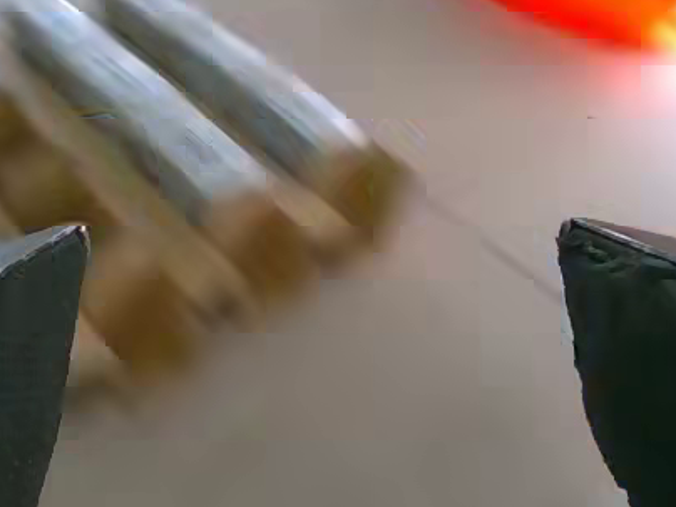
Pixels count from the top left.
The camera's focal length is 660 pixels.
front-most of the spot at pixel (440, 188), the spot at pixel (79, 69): The spot at pixel (79, 69).
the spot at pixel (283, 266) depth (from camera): 22.5 cm.
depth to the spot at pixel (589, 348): 9.6 cm.
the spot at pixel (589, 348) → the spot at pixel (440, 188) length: 20.8 cm.
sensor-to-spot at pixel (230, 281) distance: 20.4 cm.
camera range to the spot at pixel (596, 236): 9.5 cm.
